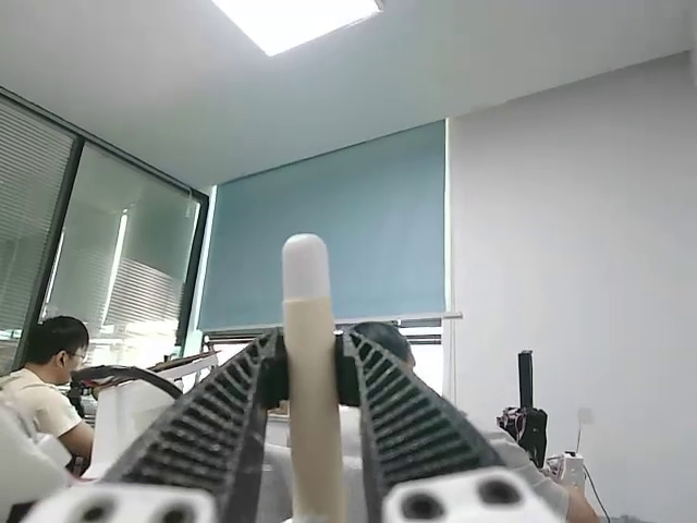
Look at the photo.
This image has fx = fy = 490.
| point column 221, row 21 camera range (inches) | 73.1 |
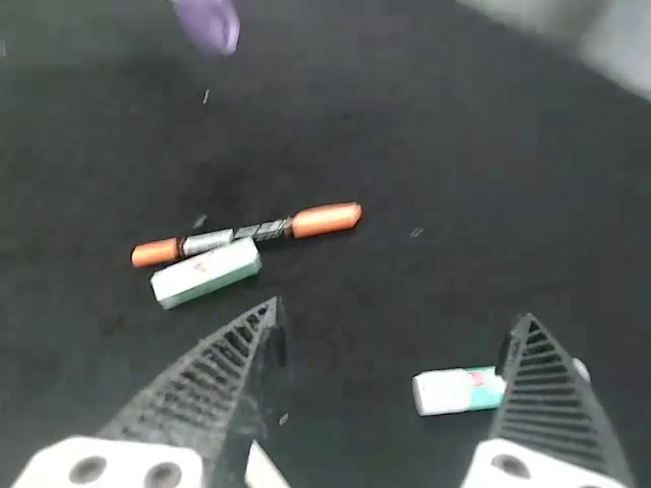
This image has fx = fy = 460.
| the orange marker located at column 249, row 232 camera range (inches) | 11.5 |
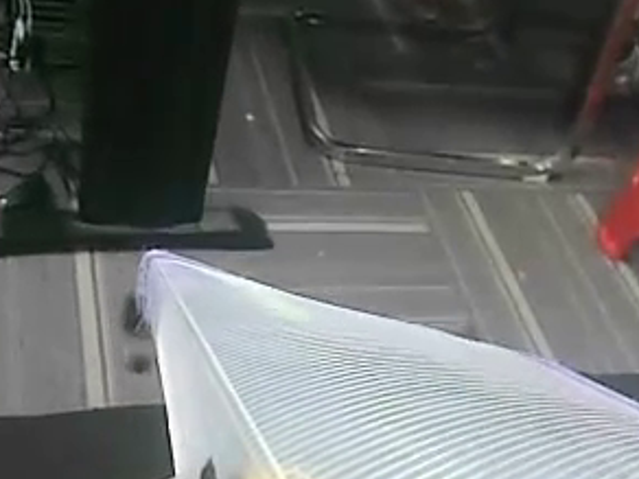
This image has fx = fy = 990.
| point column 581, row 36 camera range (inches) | 69.7 |
